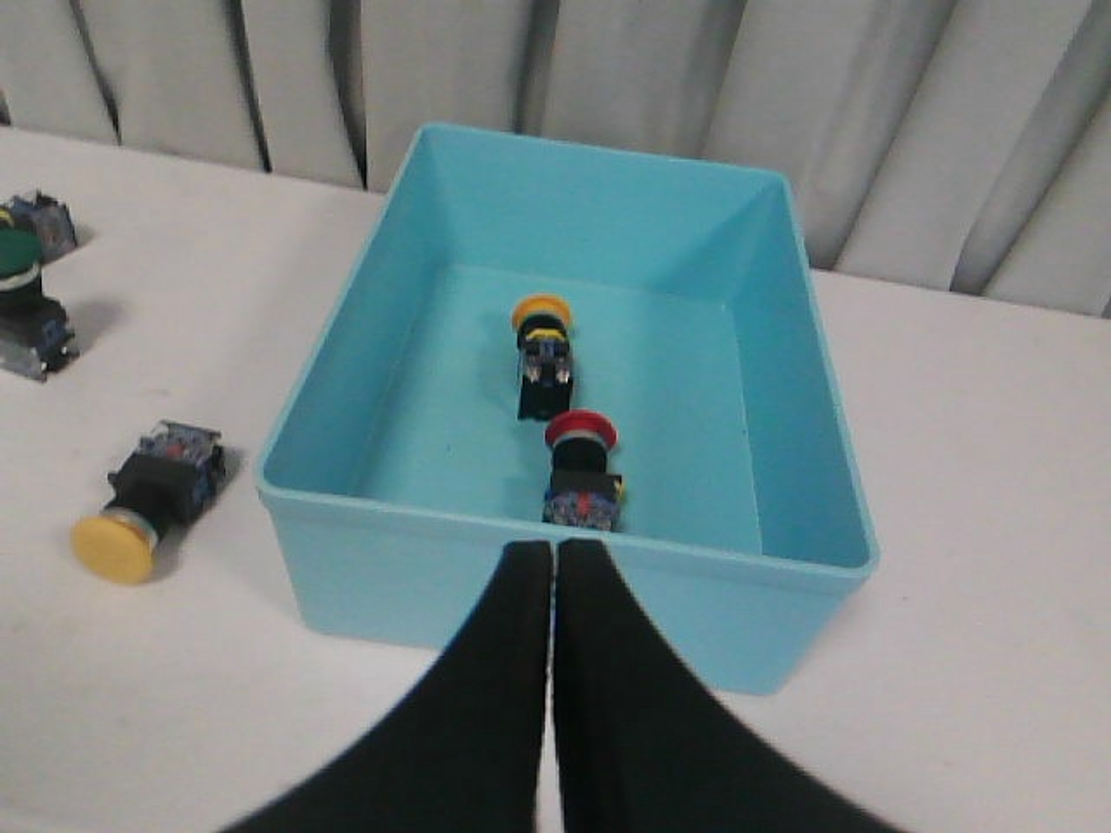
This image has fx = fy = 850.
[request] If one sentence says the yellow button at x=110, y=545 is not left of centre and another says the yellow button at x=110, y=545 is not right of centre, which sentence is wrong, the first or the second? Answer in JSON.
[reply] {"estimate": "the first"}
[request] If the yellow button at x=110, y=545 were pushed a little toward the right edge of the frame, would it get farther from the centre? Answer in JSON.
[reply] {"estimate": "no"}
